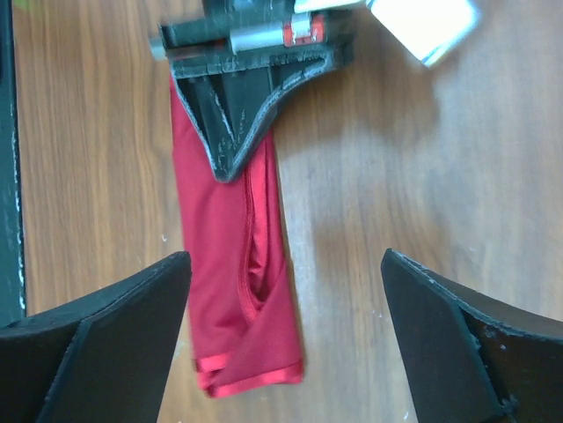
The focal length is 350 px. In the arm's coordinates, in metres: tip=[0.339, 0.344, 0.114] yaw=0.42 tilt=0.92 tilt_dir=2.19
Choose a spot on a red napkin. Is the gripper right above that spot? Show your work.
Red napkin: at (241, 312)
Spot straight below the gripper: (321, 244)
Error right in the image ≈ -0.054 m
Error up in the image ≈ -0.048 m
Image right, in the arm's axes = (cos(yaw), sin(yaw)) = (cos(0.42), sin(0.42)) = (0.913, 0.408)
Image up, in the arm's axes = (-sin(yaw), cos(yaw)) = (-0.408, 0.913)
Move = error right × image right + error up × image up = -0.054 × (0.913, 0.408) + (-0.048) × (-0.408, 0.913) = (-0.030, -0.066) m
Goal = tip + move = (0.339, 0.344) + (-0.030, -0.066) = (0.309, 0.278) m
Distance to move = √((-0.030)² + (-0.066)²) = 0.072 m
Lined up (within 0.02 m)? 0.072 ≥ 0.02, so no
